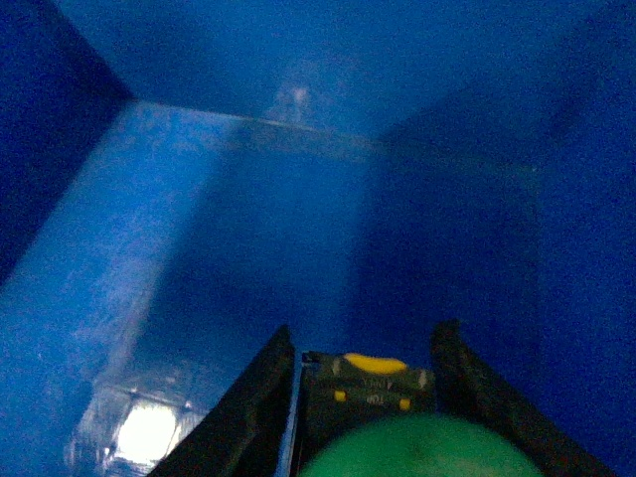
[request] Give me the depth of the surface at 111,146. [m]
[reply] 0.351 m or so.
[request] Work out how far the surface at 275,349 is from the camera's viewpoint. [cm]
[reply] Somewhere near 8.6 cm.
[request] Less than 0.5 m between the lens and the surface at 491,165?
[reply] Yep.
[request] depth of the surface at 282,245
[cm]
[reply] Roughly 30.2 cm from the viewpoint.
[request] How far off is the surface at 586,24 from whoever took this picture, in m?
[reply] About 0.227 m from the camera.
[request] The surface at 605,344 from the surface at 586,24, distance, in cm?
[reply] The distance is about 17.6 cm.
